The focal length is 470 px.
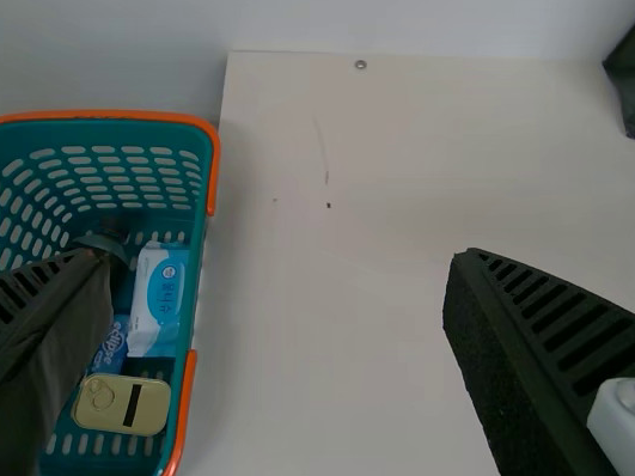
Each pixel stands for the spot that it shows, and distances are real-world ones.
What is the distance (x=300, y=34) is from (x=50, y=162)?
0.34 metres

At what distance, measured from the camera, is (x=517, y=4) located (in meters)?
0.53

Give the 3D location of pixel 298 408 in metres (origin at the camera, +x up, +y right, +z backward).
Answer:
(-0.151, -0.017, -0.418)

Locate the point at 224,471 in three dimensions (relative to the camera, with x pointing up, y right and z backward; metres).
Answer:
(-0.197, -0.079, -0.396)

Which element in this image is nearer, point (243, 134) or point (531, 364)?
point (531, 364)

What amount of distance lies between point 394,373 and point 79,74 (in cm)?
56.0

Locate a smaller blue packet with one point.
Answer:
(111, 349)

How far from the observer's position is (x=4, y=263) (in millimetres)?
500

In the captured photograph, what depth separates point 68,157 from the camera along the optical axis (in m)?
0.53

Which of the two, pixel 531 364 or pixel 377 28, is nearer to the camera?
pixel 531 364

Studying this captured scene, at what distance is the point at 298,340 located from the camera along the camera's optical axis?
1.453 ft

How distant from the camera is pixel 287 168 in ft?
1.71

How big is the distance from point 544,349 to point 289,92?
52.6cm

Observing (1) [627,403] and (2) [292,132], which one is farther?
(2) [292,132]

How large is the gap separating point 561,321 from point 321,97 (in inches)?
20.15

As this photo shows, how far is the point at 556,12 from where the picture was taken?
0.54 m

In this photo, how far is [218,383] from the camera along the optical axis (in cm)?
42.6

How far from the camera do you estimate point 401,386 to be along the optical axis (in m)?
0.43
